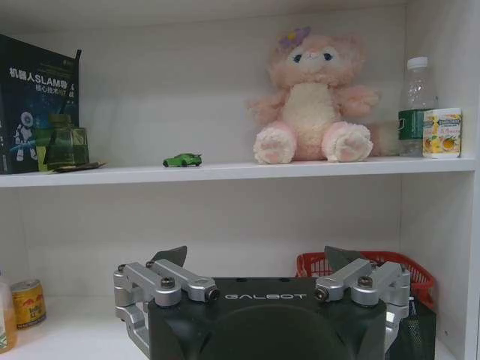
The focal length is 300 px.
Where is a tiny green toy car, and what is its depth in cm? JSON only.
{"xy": [181, 160], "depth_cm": 53.7}
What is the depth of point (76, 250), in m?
0.77
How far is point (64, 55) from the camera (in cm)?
66.0
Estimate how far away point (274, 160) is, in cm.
50.2
